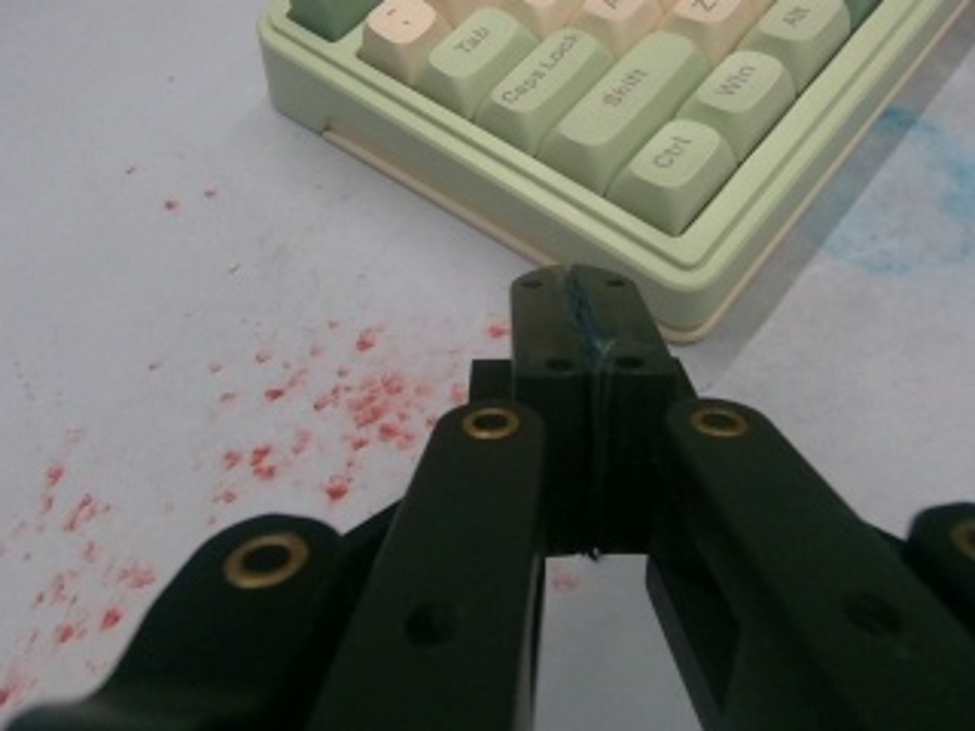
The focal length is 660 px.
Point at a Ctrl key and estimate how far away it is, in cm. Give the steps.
Position in the image: (671, 159)
Edge pixels: (640, 215), (712, 129)
Span in the image = √((712 − 640)² + (215 − 129)²) = 112 px
True span ≈ 2.2 cm
Distance = focal length × true span / span in the image = 660 × 2.2 / 112 = 13.0 cm
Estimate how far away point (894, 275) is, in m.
0.145
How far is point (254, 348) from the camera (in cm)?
16.3
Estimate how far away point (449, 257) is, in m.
0.167
